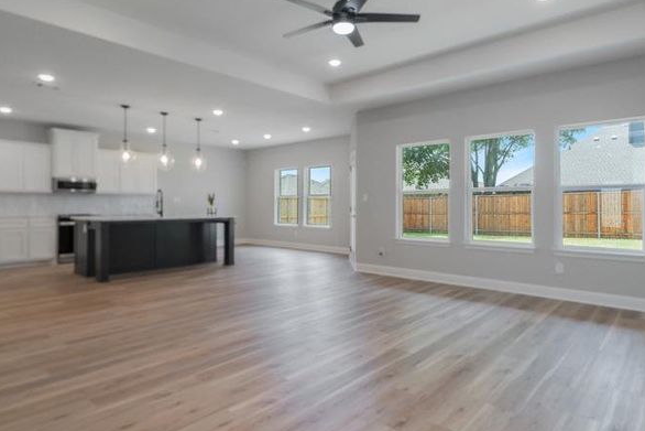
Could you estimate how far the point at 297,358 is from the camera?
118 inches

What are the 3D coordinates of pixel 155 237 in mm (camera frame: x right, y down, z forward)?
(-2760, 352, 6737)

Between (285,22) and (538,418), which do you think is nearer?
(538,418)

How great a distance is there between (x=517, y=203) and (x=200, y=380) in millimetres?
4374

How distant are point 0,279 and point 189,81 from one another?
428 centimetres

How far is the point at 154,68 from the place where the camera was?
4617 millimetres

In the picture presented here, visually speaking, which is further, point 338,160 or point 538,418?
point 338,160

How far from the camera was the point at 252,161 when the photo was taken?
1142 cm

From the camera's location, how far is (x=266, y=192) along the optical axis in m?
11.0

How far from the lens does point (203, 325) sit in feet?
12.5

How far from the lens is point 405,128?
244 inches

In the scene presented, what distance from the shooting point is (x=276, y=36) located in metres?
4.35

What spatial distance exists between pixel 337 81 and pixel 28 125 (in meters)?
6.22

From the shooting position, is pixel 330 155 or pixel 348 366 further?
pixel 330 155

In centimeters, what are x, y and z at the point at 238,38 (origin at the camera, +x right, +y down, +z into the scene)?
(-93, -198, 440)

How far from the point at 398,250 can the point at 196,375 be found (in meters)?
4.21

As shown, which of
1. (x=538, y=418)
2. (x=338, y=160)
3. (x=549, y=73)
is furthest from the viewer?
(x=338, y=160)

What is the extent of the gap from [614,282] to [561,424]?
3064mm

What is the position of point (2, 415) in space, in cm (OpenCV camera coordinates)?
(-172, 107, 225)

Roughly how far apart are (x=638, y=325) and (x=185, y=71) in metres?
5.43

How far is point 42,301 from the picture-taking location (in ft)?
15.6

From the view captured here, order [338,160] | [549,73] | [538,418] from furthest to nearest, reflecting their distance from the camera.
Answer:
[338,160] > [549,73] > [538,418]

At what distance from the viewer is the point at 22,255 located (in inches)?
298
